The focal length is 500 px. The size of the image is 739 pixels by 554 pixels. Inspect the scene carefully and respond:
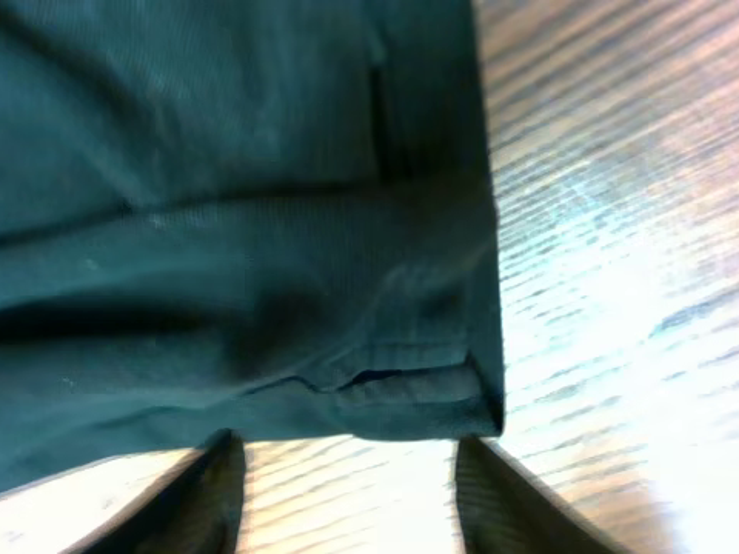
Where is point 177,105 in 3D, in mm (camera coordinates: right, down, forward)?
(-44, -39, 112)

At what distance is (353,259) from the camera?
4.92 inches

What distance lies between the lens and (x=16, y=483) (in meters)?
0.21

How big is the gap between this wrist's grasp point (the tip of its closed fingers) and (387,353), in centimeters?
5.2

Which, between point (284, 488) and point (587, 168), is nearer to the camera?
point (587, 168)

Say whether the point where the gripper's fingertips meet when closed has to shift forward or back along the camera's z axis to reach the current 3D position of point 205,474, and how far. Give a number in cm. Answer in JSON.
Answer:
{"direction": "back", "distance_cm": 2.4}

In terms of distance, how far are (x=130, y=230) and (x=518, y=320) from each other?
0.11 metres

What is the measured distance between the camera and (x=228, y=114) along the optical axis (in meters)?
0.11

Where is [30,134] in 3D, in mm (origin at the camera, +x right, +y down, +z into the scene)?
(-83, -35, 118)

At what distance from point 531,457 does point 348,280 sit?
0.311 feet

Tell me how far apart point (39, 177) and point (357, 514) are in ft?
0.53

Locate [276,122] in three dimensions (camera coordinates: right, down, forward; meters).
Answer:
(-0.021, -0.035, 0.112)

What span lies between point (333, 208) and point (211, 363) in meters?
0.06

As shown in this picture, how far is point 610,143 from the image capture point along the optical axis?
4.51 inches

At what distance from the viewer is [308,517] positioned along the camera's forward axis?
0.666 feet

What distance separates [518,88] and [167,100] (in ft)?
0.26

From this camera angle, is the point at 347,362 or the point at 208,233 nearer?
the point at 208,233

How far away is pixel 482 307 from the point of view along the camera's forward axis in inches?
5.39

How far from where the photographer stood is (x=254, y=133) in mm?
114

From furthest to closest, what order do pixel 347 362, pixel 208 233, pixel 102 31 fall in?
pixel 347 362, pixel 208 233, pixel 102 31

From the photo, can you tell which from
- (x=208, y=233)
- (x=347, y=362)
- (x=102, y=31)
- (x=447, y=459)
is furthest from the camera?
(x=447, y=459)

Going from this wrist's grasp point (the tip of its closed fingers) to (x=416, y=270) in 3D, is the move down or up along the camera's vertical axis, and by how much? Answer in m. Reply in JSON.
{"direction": "up", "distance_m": 0.036}

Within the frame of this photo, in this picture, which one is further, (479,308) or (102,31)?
(479,308)

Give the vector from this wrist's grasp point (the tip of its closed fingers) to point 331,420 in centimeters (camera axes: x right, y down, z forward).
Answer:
(-0.8, 1.3, 6.9)

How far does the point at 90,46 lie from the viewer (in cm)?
10.7

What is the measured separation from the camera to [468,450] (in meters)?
0.09
